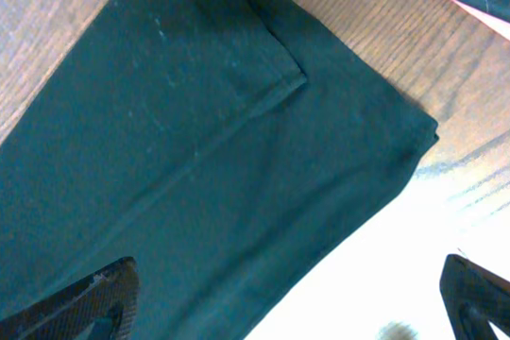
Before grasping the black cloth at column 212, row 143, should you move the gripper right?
No

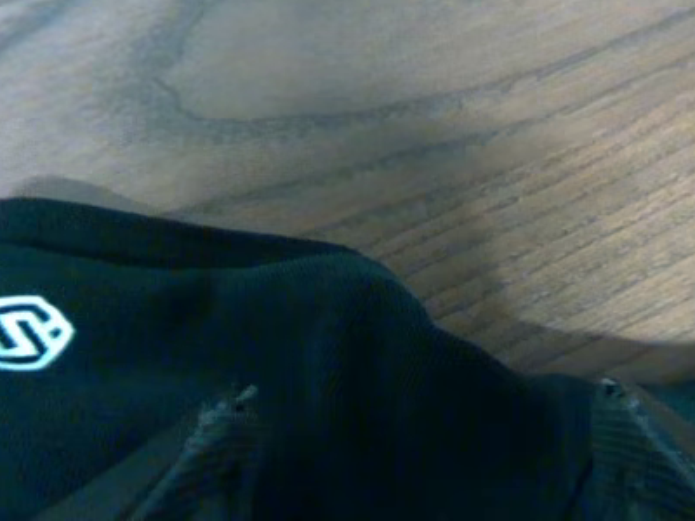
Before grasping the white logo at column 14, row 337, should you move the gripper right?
No

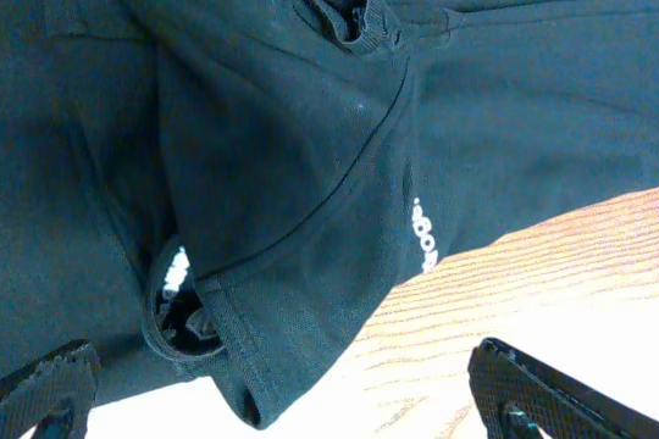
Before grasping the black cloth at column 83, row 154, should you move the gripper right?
No

